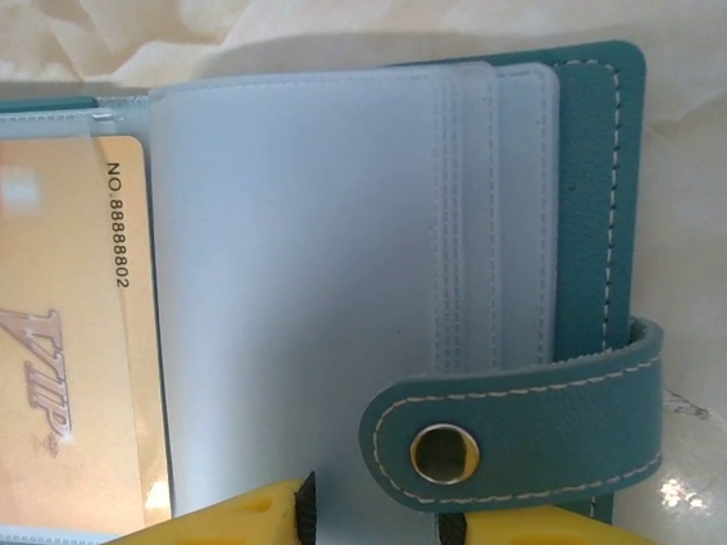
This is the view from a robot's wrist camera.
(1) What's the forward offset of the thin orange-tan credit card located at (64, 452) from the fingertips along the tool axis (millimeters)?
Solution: 18 mm
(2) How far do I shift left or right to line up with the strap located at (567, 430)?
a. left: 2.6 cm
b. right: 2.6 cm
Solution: b
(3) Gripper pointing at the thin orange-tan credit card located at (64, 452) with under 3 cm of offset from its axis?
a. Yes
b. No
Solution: b
